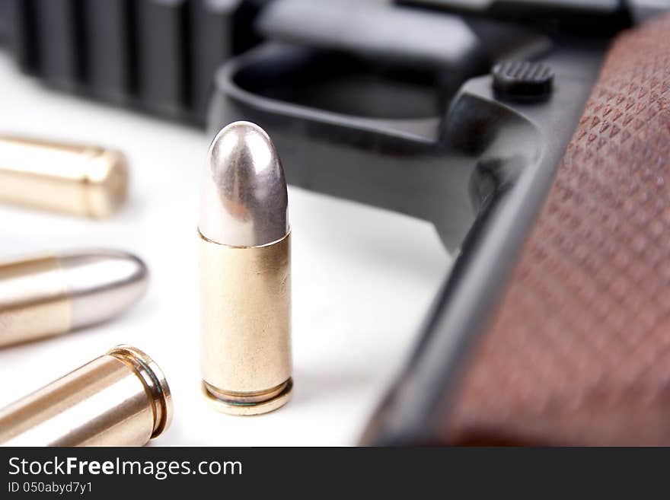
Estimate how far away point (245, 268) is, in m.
0.158
